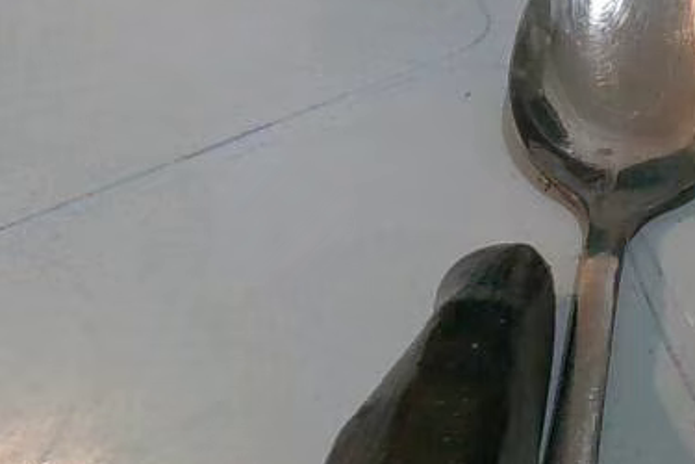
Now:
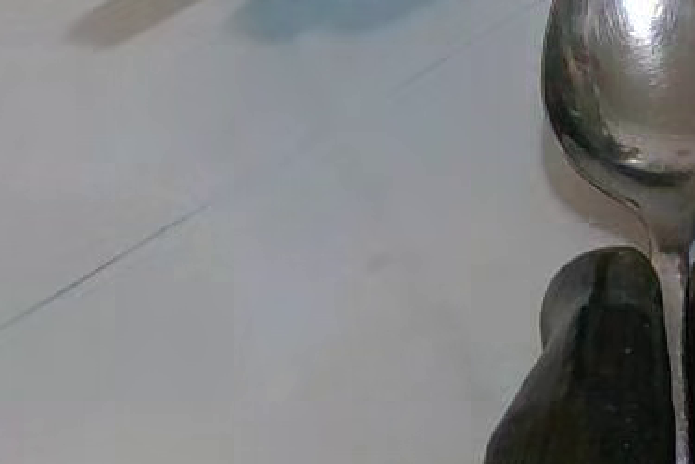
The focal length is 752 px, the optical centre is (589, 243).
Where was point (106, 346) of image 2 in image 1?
[252, 225]
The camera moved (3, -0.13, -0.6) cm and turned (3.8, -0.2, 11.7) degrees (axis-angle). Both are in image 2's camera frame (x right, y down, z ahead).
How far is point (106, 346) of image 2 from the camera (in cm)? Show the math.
Same point in image 1: (252, 225)
Lens distortion: small
Without the rotation = (252, 225) rotated by (-3.8, 0.2, -11.7) degrees = (262, 343)
Shift in x = 262 − 106 = 156 px
Pixels from centre = 262 − 589 = -327 px
Depth = (focal length × move right − pixels from centre × move ahead) ÷ shift = (752 × 3 − (-327) × (-0.6)) ÷ 156 = (2256 − 196.2) ÷ 156 = 2059.8 ÷ 156 = 13.2 cm
